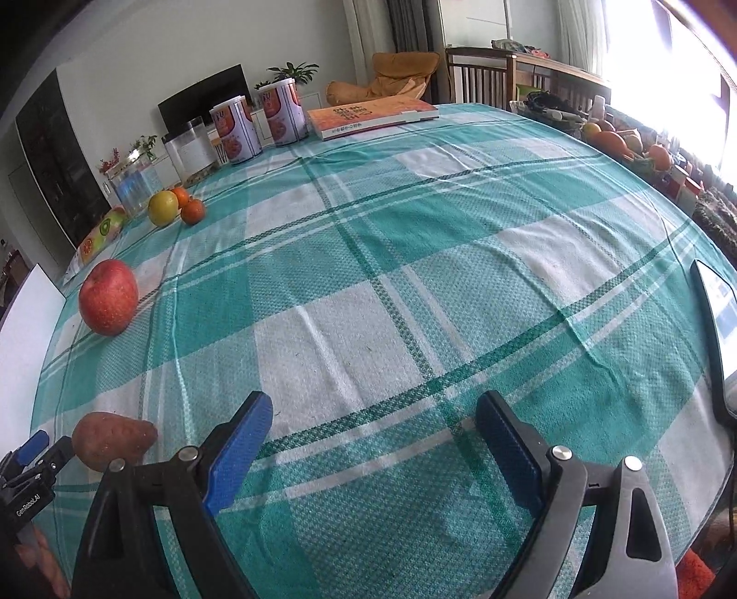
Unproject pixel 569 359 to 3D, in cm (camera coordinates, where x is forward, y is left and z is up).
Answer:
(11.8, -9.9, -2.2)

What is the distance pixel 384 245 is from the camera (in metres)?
0.190

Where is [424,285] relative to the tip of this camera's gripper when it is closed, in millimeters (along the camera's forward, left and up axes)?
(34, -29, 55)

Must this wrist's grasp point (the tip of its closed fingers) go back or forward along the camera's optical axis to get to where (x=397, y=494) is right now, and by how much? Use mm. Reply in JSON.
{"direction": "back", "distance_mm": 33}

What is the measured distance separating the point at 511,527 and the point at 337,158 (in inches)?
14.96

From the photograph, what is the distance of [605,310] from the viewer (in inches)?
5.12

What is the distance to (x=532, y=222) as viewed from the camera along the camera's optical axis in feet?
0.616

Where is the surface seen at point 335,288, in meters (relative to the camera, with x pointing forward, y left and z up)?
(0.172, 0.023, 0.018)

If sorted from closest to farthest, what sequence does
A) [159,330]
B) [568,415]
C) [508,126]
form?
[568,415]
[159,330]
[508,126]

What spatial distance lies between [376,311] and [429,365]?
0.044 metres

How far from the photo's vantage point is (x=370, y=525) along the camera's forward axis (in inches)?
3.49

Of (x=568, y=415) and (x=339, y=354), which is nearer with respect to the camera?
(x=568, y=415)

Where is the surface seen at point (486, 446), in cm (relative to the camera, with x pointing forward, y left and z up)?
(10.2, -4.7, -5.4)

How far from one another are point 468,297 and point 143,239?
0.428m

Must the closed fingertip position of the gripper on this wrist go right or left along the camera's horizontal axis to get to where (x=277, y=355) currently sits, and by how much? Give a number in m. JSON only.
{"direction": "left", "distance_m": 0.053}

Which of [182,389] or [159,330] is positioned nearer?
[182,389]

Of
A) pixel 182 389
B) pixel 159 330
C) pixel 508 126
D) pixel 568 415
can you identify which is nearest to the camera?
pixel 568 415

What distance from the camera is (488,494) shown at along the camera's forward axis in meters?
0.090

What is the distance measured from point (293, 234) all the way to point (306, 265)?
0.152 ft

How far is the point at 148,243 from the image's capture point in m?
0.284

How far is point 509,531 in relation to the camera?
78 mm

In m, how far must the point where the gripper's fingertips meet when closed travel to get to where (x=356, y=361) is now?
0.020

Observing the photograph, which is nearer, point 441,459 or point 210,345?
point 441,459

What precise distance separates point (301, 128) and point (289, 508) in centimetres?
51.4

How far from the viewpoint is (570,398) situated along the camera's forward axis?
105mm

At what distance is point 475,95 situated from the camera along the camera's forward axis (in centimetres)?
153.1

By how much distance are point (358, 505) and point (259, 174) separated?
0.393 meters
